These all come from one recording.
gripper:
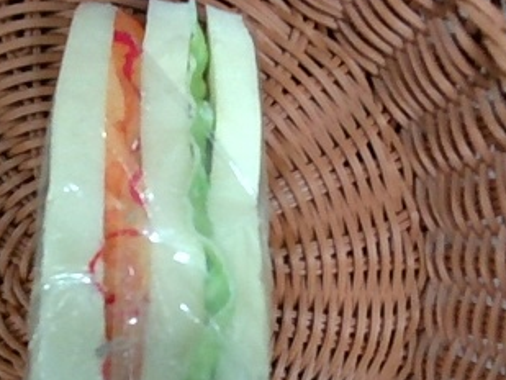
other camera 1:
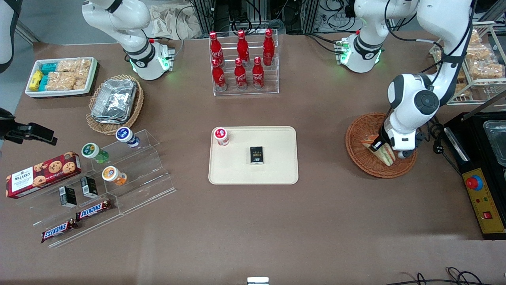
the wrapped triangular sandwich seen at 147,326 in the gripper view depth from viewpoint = 0.123m
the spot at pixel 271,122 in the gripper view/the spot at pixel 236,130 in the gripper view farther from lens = the spot at pixel 271,122 in the gripper view
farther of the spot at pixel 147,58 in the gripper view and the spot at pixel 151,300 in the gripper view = the spot at pixel 147,58 in the gripper view
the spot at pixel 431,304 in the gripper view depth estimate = 0.206m
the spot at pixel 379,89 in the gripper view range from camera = 0.196m
